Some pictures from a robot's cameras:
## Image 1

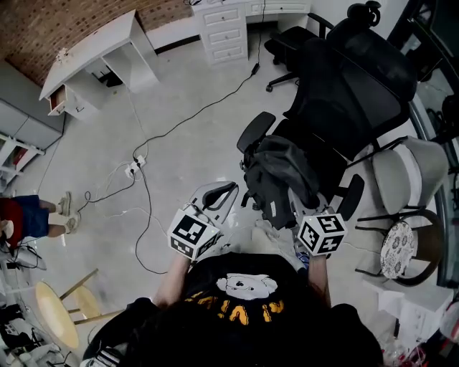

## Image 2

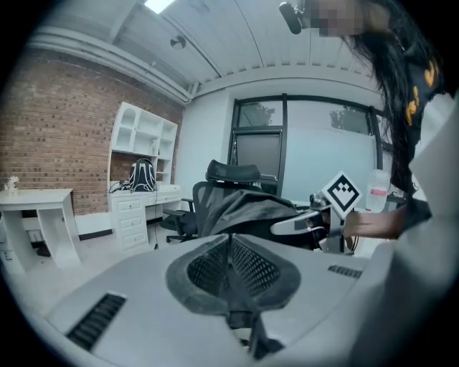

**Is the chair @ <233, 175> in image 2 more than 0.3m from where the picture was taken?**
Yes.

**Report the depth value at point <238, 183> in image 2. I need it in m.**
Approximately 0.8m.

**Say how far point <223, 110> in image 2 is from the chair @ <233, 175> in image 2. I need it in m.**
Approximately 1.5m.

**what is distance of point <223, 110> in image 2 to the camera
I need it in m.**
Approximately 1.6m.

